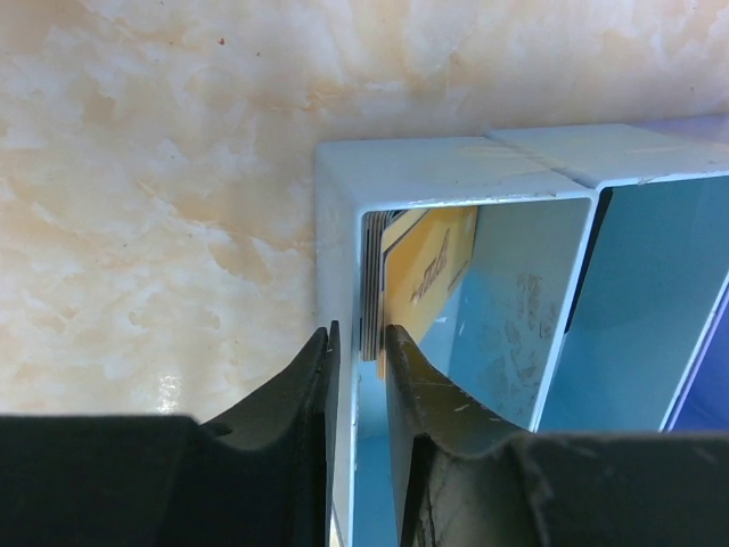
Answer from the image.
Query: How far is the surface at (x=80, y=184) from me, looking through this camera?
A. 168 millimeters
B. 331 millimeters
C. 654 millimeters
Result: A.
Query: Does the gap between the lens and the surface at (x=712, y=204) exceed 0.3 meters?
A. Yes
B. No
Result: B.
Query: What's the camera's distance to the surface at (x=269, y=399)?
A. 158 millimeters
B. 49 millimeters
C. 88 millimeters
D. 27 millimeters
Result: C.
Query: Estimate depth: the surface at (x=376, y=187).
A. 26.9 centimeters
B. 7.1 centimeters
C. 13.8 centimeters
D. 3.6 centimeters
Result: C.
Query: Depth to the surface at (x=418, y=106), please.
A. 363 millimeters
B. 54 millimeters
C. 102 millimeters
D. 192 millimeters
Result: D.
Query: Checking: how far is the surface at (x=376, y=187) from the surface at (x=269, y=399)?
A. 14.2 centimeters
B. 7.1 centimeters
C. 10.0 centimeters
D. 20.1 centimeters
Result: B.
